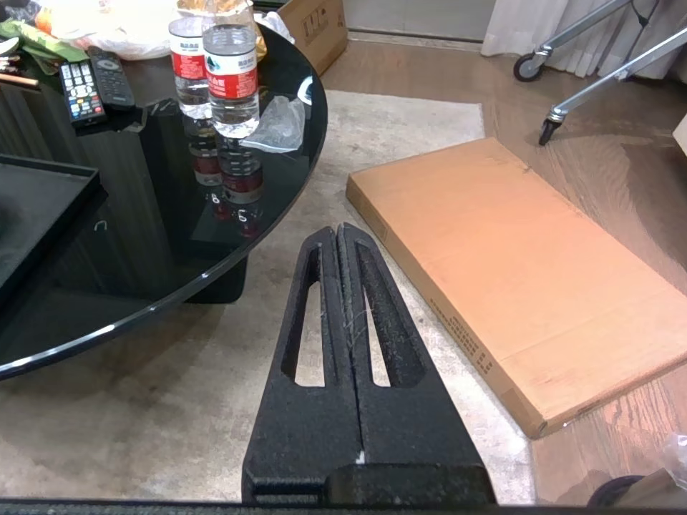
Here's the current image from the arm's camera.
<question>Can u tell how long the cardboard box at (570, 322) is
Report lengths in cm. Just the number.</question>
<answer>71.9</answer>
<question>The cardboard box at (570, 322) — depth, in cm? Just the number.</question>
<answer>91.3</answer>
